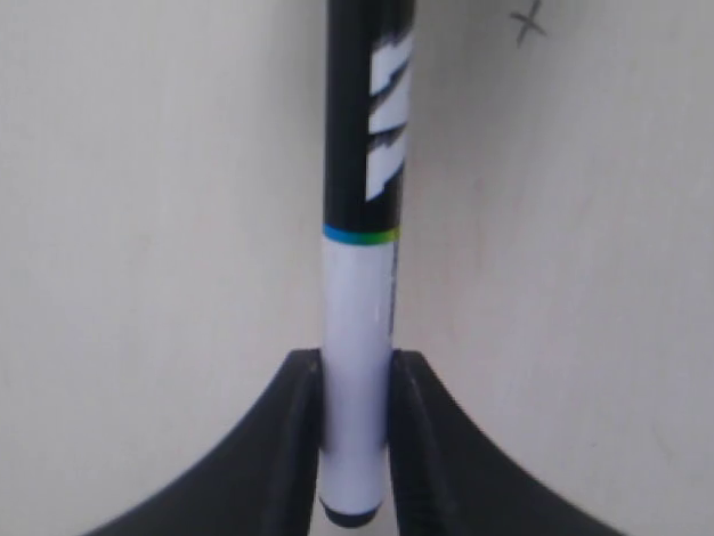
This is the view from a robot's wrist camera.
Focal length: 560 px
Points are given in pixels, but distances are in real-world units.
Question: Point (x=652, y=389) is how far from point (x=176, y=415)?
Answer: 147 mm

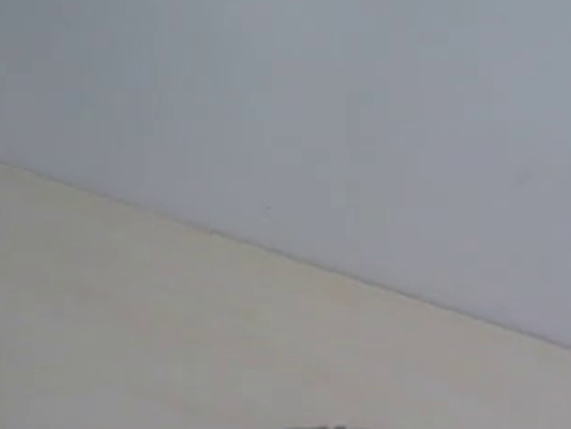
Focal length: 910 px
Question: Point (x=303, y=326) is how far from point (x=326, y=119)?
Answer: 148 mm

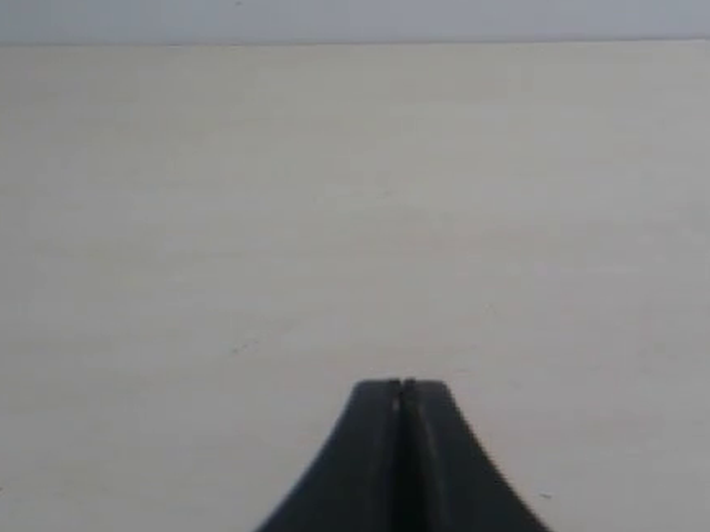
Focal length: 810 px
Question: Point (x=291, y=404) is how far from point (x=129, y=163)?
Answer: 226 mm

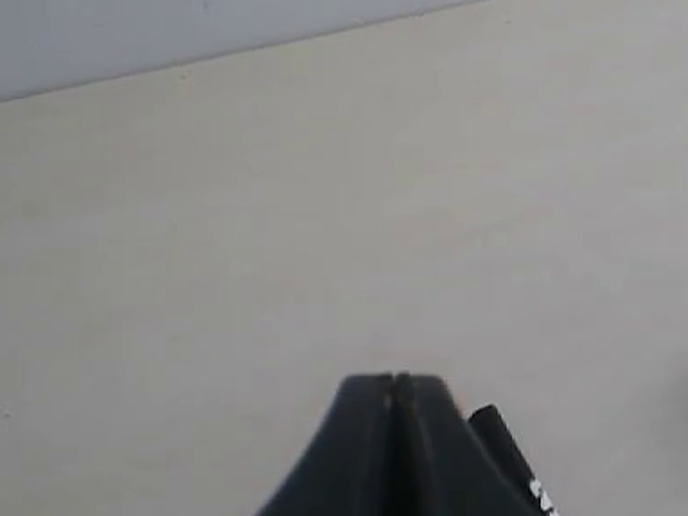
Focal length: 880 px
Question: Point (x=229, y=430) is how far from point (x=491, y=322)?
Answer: 148 mm

